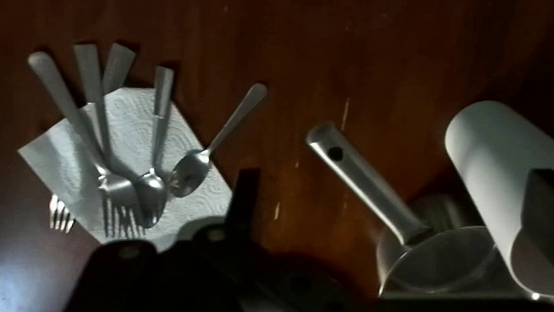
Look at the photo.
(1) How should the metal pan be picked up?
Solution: By its long handle.
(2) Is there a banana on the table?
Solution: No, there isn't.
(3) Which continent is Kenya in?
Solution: Kenya is in Africa.
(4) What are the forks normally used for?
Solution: Eating food.
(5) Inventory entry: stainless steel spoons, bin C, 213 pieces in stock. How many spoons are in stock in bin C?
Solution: There are 213 spoons in stock in bin C.
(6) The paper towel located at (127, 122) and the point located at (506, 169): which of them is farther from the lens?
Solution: The farther one is the paper towel.
